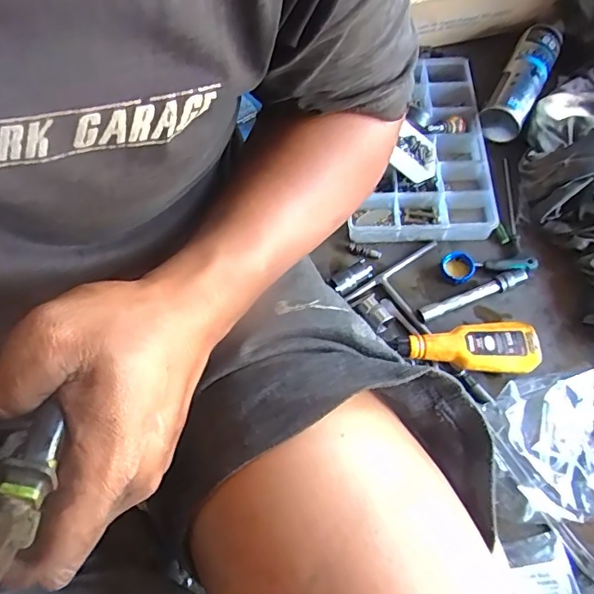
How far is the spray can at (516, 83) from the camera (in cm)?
77.8
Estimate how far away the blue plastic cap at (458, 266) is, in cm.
69.0
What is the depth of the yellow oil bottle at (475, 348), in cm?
63.5
